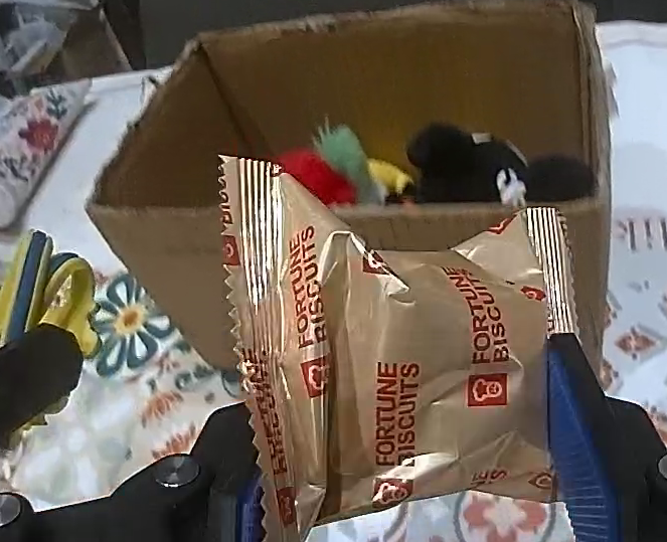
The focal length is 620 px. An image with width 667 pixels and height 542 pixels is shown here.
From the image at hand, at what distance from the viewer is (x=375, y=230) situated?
188 millimetres

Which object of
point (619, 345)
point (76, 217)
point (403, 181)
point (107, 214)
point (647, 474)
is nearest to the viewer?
point (647, 474)

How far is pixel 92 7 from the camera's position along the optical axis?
1.627 metres

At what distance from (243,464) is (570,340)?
0.062 meters

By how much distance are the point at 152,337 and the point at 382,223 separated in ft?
0.948

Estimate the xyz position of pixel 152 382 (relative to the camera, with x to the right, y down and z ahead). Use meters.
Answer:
(-0.122, 0.076, 0.402)

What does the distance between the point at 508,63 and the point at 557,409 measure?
0.259 meters

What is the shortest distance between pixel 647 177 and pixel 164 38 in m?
0.557

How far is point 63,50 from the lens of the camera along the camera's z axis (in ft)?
5.146

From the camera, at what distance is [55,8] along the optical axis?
1.564m

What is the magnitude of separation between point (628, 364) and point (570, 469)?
24.9 cm

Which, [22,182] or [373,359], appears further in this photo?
[22,182]

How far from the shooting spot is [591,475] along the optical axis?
81 millimetres

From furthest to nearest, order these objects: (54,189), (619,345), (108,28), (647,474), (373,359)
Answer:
(108,28) → (54,189) → (619,345) → (373,359) → (647,474)

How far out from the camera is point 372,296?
0.320 feet

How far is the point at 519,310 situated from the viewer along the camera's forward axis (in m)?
0.106

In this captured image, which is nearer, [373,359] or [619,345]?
[373,359]

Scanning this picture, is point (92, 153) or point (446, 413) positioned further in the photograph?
point (92, 153)

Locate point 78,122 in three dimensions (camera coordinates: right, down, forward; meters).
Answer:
(-0.306, -0.165, 0.677)

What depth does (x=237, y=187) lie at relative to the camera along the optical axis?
107 millimetres

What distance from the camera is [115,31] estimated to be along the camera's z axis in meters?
1.705

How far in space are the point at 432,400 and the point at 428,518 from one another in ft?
0.725

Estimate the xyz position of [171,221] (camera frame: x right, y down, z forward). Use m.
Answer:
(-0.070, -0.020, 0.262)
